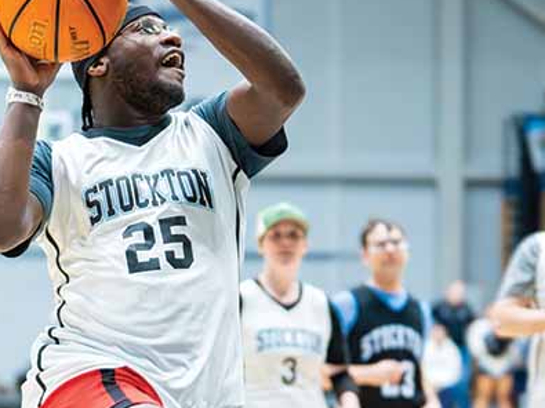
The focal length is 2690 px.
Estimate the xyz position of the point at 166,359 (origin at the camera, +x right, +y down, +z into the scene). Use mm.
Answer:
(-267, 391, 6774)

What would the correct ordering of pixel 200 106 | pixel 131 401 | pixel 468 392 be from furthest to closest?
pixel 468 392, pixel 200 106, pixel 131 401

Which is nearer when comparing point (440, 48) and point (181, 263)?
point (181, 263)

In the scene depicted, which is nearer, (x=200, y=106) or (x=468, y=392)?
(x=200, y=106)

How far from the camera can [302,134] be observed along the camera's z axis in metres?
42.2

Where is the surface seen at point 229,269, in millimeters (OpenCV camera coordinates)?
(-113, 174, 7135)

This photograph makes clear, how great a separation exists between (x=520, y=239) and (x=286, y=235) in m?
27.4

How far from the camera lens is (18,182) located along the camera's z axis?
6436 millimetres

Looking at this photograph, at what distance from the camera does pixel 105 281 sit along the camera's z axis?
6832 mm

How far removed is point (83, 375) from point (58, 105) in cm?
2314

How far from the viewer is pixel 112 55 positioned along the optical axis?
732 centimetres

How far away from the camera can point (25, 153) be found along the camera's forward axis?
6460 mm

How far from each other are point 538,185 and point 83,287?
110ft

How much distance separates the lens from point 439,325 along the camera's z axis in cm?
3492

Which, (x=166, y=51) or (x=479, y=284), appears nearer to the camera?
(x=166, y=51)

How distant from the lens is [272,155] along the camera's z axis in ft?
24.4

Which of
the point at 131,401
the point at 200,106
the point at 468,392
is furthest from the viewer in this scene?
the point at 468,392

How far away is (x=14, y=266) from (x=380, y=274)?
26939 mm

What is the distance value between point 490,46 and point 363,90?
2.23 m

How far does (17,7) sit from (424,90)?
118 ft

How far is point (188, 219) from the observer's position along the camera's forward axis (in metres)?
6.97

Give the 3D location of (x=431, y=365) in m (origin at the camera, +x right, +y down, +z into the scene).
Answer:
(1.92, 1.97, 32.67)

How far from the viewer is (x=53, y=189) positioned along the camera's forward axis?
695cm
